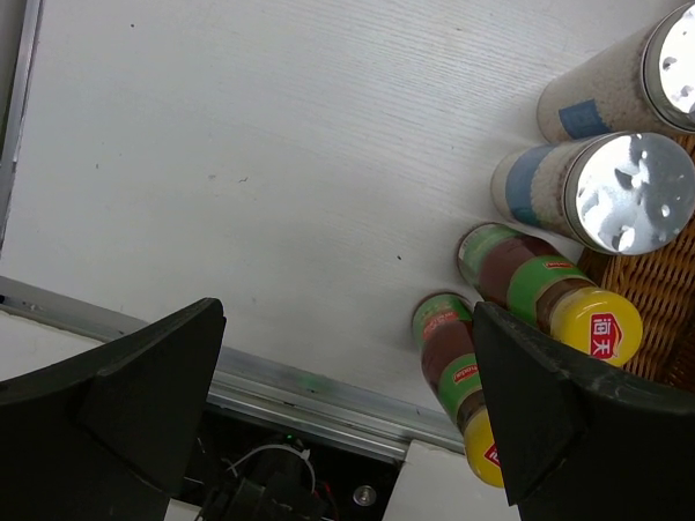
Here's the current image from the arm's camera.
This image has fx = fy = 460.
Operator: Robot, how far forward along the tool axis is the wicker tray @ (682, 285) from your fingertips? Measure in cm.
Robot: Approx. 13.1 cm
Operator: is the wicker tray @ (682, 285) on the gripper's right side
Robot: Yep
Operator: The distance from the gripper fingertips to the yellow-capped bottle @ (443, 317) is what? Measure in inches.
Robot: Approx. 6.5 in
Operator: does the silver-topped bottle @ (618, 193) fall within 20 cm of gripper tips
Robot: Yep
